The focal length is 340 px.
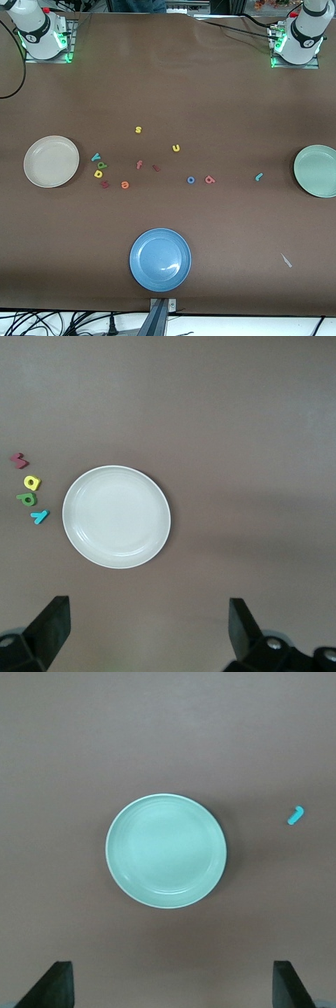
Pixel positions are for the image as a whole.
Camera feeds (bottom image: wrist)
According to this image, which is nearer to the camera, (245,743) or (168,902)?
(245,743)

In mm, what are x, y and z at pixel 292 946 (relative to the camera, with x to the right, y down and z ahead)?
(229, 196, 602)

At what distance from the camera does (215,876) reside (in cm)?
56.0

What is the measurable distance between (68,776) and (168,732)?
0.179 metres

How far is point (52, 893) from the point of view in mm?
626

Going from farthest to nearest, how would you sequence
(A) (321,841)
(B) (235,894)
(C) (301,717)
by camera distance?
(B) (235,894) > (A) (321,841) > (C) (301,717)

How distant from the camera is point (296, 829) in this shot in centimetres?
54.7

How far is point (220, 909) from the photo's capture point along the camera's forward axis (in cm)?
59.9

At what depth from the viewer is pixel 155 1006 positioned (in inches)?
26.28

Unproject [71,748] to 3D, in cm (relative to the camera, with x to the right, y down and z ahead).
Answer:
(-15.4, -14.7, 55.4)

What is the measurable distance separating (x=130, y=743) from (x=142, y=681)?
0.306 ft

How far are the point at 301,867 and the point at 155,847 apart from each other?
0.252 metres

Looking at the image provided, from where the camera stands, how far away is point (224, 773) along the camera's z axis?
1.762ft

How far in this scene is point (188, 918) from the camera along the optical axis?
0.610 meters

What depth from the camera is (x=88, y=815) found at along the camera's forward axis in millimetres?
580

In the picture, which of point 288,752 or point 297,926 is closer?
point 288,752

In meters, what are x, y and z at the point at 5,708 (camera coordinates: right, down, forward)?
(-0.255, -0.206, 0.550)

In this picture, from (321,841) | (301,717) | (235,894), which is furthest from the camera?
(235,894)

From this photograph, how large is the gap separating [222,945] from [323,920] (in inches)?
7.35

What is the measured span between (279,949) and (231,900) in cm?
13.3

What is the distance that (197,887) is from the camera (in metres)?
0.575

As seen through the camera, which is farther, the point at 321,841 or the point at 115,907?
the point at 115,907

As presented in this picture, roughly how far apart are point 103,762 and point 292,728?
11.94 inches
